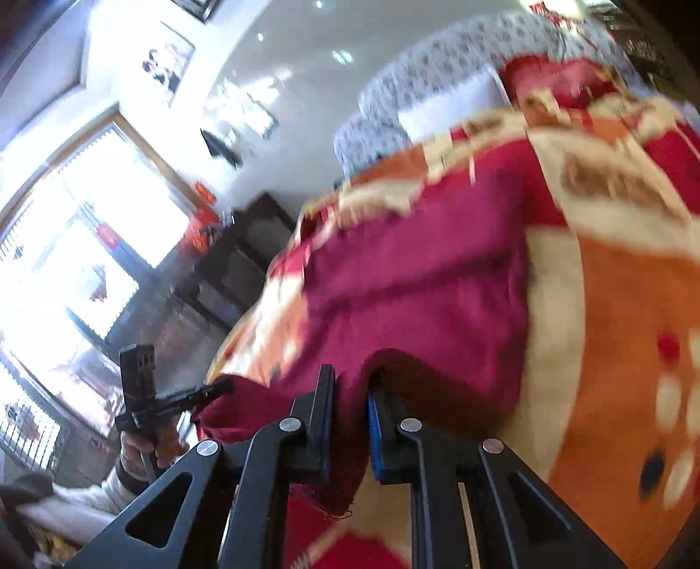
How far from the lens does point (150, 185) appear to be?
1999 millimetres

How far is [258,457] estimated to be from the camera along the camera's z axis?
0.06 m

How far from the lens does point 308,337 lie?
43.2 centimetres

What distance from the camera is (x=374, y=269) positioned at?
38.0 centimetres

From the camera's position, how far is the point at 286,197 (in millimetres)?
1919

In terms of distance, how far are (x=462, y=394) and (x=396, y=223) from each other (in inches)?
12.30

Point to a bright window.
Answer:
(74, 254)

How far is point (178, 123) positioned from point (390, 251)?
2433 mm

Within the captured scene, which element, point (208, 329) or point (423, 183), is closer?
point (423, 183)

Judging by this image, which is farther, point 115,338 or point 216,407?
point 115,338

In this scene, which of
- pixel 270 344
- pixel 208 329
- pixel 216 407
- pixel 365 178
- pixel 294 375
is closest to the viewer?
pixel 216 407

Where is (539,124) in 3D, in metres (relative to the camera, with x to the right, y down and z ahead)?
(0.359, -0.326, 0.316)

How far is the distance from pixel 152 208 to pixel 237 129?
1.30 metres

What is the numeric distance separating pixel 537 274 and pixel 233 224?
6.321 feet

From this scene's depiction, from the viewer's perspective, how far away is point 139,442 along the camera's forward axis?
240 millimetres

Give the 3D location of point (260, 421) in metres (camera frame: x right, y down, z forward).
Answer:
(-0.106, 0.151, 0.302)

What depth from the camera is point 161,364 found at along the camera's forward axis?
2.02 m

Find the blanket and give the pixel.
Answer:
(634, 328)

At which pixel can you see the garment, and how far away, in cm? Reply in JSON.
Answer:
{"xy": [416, 298], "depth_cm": 30.7}

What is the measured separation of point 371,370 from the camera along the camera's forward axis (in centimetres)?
10.1
